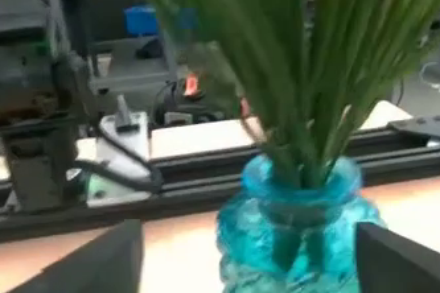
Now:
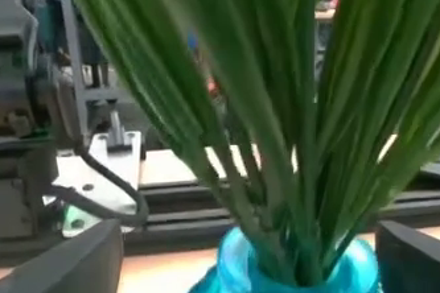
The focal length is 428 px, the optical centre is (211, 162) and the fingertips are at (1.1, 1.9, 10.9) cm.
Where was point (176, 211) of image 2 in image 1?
[186, 180]
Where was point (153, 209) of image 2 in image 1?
[166, 179]
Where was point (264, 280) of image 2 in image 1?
[278, 190]
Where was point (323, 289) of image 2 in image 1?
[321, 188]
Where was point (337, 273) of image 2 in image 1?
[330, 181]
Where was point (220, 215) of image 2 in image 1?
[224, 180]
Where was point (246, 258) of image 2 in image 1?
[263, 175]
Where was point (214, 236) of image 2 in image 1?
[221, 199]
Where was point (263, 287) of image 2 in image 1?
[276, 196]
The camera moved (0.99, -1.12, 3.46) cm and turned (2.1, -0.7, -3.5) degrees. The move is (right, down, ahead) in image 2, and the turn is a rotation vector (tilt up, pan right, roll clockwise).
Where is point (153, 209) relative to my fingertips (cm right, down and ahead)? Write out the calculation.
Same point in image 1: (166, 179)
Lens distortion: small
Without the rotation = (166, 179) rotated by (-2.1, 0.7, 3.5) degrees = (170, 192)
Shift in x = 170 - 153 = 17 px
Pixels from centre = 170 - 211 = -41 px
Depth = (focal length × move right - pixels from centre × move ahead) / shift = (428 × 0.99 - (-41) × 3.46) / 17 = (423.72 - (-141.86)) / 17 = 565.58 / 17 = 33.3 cm
Right of the camera = (x - centre x) × depth / focal length = (153 - 211) × 33.3 / 428 = -4.5 cm
Down from the camera = (y - centre y) × depth / focal length = (209 - 162) × 33.3 / 428 = 3.7 cm
From the fingertips = (right, down, depth) - fingertips = (-4.5, 3.7, 33.3) - (1.1, 1.9, 10.9) = (-5.6, 1.8, 22.4) cm
Between the fingers? no
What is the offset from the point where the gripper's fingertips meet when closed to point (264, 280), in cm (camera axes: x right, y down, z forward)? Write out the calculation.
Same point in image 1: (278, 190)
Lens distortion: small
Without the rotation = (278, 190) rotated by (-2.1, 0.7, 3.5) degrees = (281, 210)
Shift in y = 210 - 280 = -70 px
Pixels from centre = 210 - 162 = 48 px
Depth = (focal length × move down - pixels from centre × move ahead) / shift = (428 × (-1.12) - 48 × 3.46) / (-70) = (-479.36 - 166.08) / (-70) = -645.44 / (-70) = 9.2 cm
Right of the camera = (x - centre x) × depth / focal length = (264 - 211) × 9.2 / 428 = 1.1 cm
Down from the camera = (y - centre y) × depth / focal length = (280 - 162) × 9.2 / 428 = 2.5 cm
From the fingertips = (right, down, depth) - fingertips = (1.1, 2.5, 9.2) - (1.1, 1.9, 10.9) = (0.0, 0.6, -1.7) cm
Between the fingers? yes
